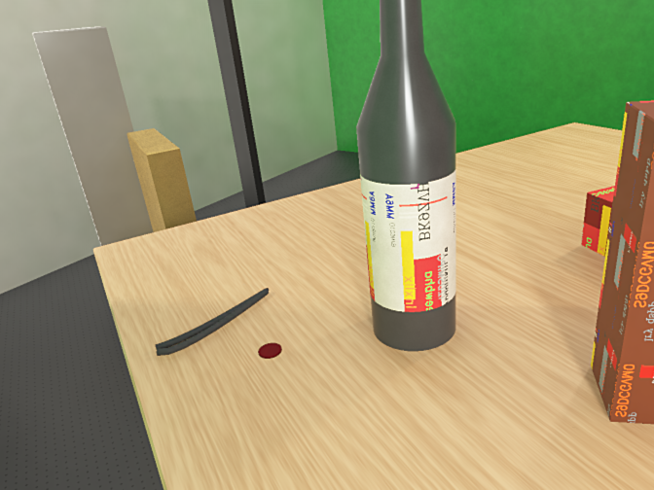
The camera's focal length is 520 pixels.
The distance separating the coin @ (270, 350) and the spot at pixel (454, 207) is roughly 20.3 centimetres.
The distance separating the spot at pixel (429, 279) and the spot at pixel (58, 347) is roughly 225.6 centimetres.
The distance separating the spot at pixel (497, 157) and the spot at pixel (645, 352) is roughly 65.2 centimetres.
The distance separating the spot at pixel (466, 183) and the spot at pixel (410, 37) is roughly 48.3 centimetres.
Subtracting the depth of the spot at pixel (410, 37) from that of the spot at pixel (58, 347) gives 191.6 centimetres.
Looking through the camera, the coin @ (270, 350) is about 46.3 centimetres away.
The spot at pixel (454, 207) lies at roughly 40.9 centimetres from the camera.
